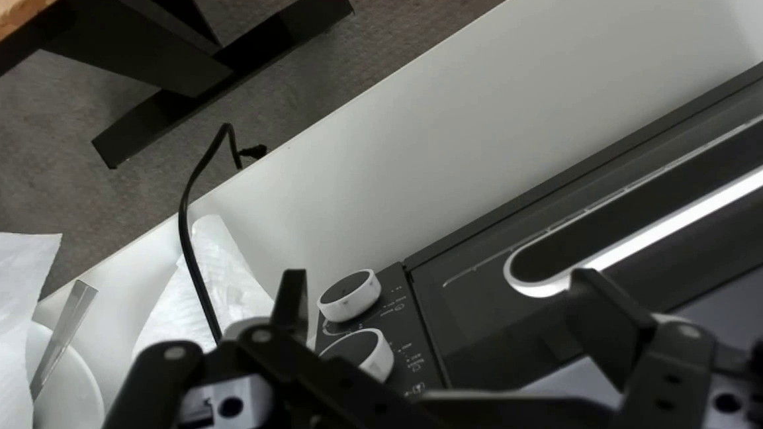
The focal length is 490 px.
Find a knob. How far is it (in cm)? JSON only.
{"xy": [351, 294], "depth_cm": 30.6}
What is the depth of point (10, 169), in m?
1.20
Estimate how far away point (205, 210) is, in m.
0.39
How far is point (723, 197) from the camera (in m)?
0.16
